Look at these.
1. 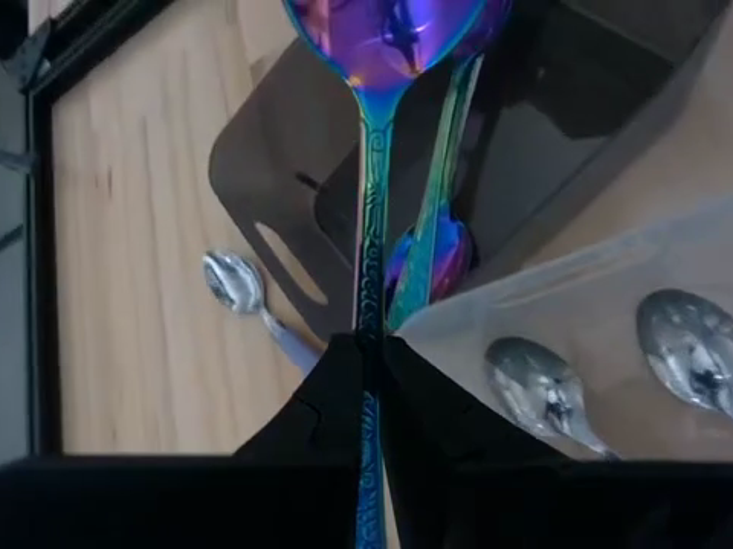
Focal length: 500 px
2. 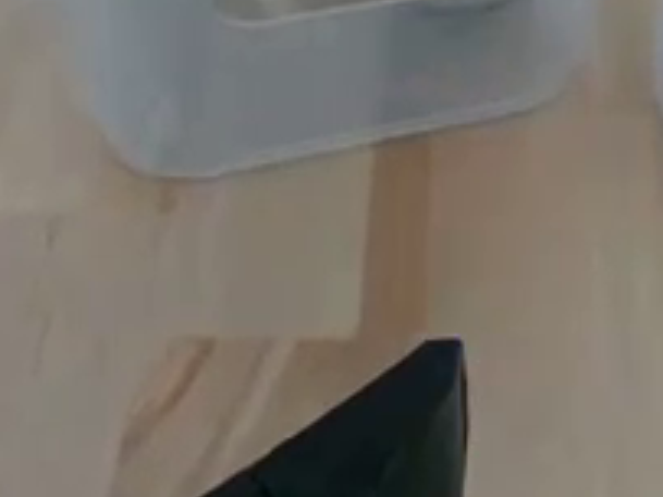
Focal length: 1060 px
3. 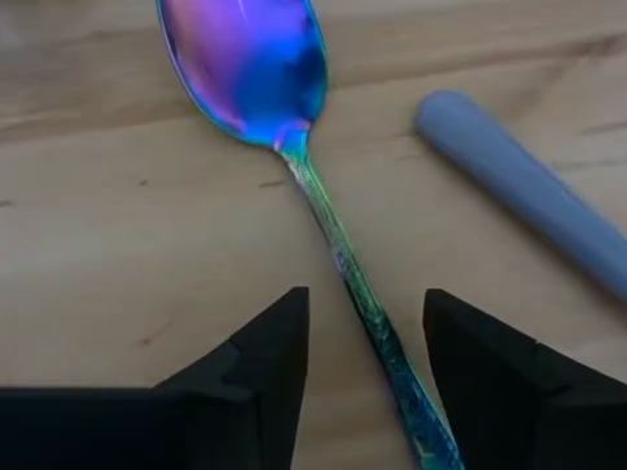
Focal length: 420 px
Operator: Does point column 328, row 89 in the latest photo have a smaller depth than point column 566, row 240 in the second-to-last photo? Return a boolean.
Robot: True
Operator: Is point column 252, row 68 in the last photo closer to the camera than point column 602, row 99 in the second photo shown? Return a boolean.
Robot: True
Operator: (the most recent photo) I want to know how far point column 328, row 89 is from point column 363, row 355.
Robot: 7.5 cm.
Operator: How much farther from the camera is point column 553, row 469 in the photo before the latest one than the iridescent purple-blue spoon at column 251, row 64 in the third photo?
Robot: 11.0 cm.
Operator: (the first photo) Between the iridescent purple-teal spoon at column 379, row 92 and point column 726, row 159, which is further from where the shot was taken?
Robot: Point column 726, row 159.
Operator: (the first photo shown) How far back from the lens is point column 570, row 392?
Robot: 21.9 cm.
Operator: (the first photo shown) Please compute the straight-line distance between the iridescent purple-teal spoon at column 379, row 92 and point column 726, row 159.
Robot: 18.5 cm.
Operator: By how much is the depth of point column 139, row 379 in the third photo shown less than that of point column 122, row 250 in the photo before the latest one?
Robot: 15.3 cm.
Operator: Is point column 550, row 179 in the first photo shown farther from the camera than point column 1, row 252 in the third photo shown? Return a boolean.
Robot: True
